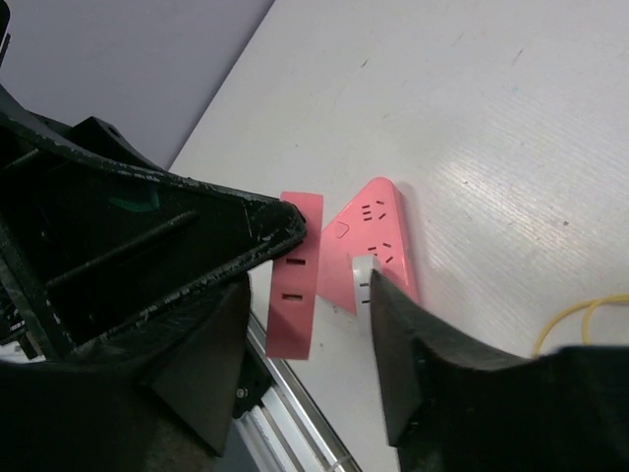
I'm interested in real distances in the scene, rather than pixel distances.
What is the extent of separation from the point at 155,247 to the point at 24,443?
9.3 cm

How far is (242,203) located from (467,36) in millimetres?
357

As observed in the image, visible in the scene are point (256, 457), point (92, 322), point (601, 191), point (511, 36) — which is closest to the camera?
point (92, 322)

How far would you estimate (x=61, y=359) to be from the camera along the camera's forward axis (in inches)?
4.48

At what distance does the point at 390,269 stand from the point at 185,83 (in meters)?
0.432

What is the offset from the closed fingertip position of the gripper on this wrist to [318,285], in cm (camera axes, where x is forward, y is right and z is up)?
(21.9, 0.2, -3.1)

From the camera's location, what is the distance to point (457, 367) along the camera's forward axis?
2.34 inches

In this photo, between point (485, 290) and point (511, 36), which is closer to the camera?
point (485, 290)

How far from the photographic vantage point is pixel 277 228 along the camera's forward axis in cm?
13.3

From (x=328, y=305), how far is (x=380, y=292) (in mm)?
299

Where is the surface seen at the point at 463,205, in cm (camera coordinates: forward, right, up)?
(35.3, 12.9, 2.6)

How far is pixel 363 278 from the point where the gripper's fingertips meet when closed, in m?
0.151

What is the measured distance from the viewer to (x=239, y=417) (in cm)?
44.7

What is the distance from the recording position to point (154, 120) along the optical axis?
579 mm

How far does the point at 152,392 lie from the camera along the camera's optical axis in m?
0.064

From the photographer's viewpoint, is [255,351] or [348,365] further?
[255,351]

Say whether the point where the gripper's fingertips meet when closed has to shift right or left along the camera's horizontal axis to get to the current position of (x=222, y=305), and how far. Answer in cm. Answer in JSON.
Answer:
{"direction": "left", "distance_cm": 2.3}

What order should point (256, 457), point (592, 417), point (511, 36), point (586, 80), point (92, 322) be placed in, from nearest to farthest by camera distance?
point (592, 417) → point (92, 322) → point (586, 80) → point (511, 36) → point (256, 457)

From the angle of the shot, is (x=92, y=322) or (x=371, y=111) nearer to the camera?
(x=92, y=322)

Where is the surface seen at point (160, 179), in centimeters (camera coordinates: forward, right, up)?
(12.7, -5.3, 1.8)

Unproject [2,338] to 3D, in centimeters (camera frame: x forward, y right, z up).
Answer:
(14.9, -12.5, -4.1)

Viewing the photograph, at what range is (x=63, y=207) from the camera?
12.7cm

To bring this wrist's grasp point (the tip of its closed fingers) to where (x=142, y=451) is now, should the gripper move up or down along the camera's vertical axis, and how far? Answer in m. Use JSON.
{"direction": "down", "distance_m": 0.019}

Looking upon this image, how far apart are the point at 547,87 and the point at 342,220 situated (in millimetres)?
215

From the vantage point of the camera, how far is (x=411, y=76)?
0.411 m

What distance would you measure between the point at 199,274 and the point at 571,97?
33.8cm

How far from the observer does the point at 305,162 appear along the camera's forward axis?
0.471 meters
